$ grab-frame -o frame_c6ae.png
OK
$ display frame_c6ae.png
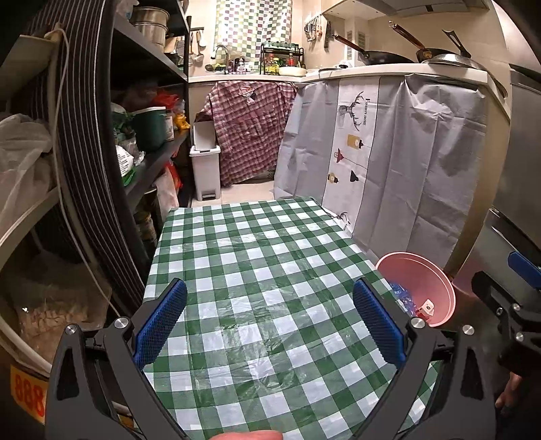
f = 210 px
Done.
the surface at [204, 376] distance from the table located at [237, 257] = 249 mm.
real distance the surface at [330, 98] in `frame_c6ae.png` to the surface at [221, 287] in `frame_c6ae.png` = 1050 mm.
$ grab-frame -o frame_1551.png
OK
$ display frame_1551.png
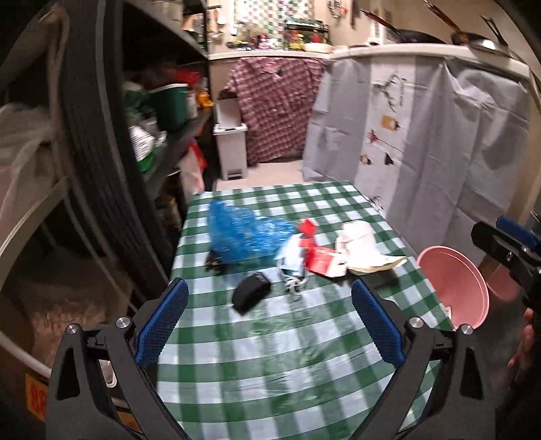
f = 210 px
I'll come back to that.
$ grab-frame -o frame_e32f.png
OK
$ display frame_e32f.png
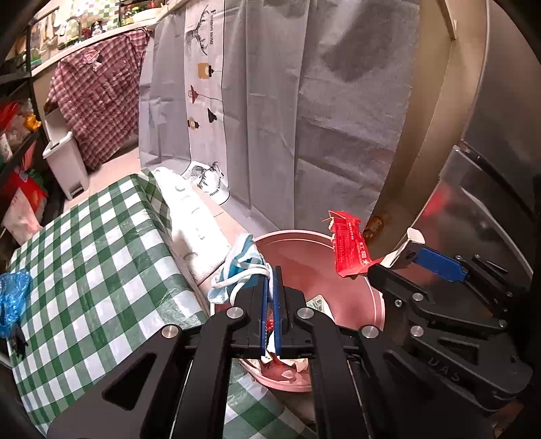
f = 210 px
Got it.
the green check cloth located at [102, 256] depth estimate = 235 mm.
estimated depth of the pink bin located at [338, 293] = 360 mm.
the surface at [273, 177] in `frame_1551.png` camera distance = 1290 mm.
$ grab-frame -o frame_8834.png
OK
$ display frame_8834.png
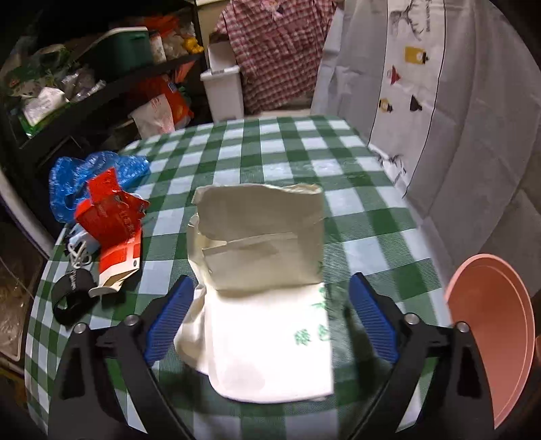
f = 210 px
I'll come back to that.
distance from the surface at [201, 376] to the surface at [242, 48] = 1179 mm.
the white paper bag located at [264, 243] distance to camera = 112 mm.
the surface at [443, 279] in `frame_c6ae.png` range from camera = 392 mm.
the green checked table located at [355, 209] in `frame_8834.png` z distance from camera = 174 mm.
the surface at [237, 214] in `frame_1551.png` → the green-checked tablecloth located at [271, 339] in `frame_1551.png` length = 207 mm.
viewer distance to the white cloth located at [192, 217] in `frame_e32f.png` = 691 mm.
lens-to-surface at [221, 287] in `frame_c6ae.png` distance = 347 mm.
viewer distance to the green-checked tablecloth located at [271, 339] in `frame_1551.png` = 244 mm.
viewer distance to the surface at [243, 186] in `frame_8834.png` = 95 mm.
